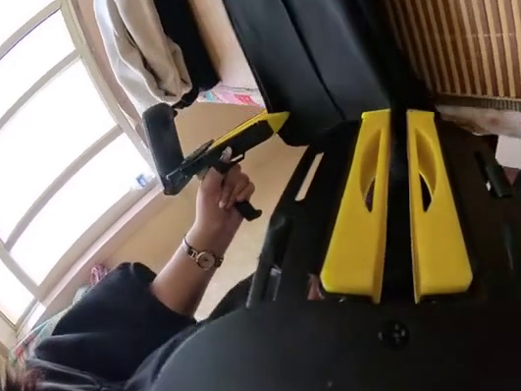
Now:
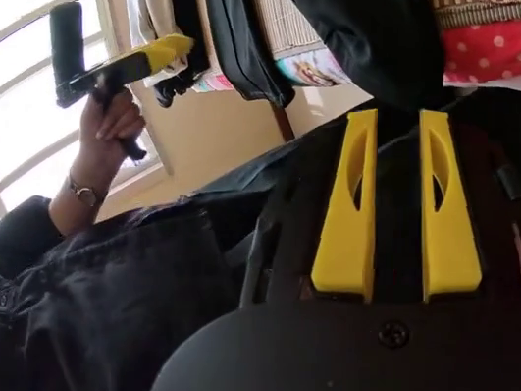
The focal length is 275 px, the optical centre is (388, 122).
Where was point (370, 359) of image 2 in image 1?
on the gripper
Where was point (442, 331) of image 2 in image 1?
on the gripper
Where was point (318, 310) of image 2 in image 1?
on the gripper
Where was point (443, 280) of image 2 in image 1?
on the gripper
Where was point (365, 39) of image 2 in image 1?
moved
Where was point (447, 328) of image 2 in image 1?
on the gripper
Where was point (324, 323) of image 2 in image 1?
on the gripper
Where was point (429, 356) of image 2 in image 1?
on the gripper
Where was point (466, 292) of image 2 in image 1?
on the gripper
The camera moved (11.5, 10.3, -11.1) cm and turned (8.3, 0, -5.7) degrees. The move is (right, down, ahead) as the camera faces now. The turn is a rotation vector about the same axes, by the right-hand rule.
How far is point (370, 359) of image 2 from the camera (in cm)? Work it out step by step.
In image 1: it moves with the camera, so can't triangulate
Depth by eye ~ 4.0 cm
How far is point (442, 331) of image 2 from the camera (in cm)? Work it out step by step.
In image 1: it moves with the camera, so can't triangulate
Depth by eye ~ 4.4 cm
